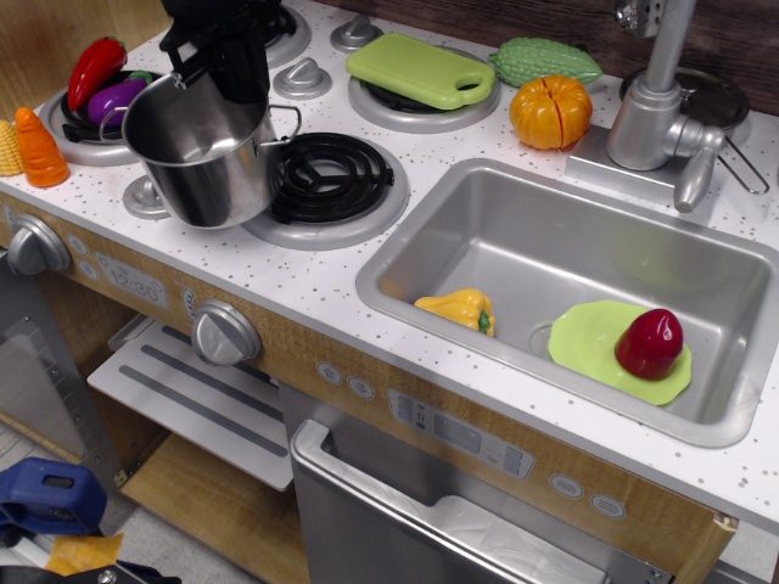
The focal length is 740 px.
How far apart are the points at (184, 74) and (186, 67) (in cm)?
0.9
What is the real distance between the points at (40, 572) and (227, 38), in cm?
34.8
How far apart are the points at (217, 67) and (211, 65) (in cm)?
0.6
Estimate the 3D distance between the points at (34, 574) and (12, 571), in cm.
0.8
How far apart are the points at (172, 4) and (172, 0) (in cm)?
0.3
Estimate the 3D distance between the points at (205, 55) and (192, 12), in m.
0.03
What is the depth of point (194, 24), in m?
0.46
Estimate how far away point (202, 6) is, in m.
0.46
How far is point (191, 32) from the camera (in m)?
0.46
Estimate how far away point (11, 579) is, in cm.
25.5
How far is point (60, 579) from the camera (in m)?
0.26
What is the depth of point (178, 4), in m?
0.47
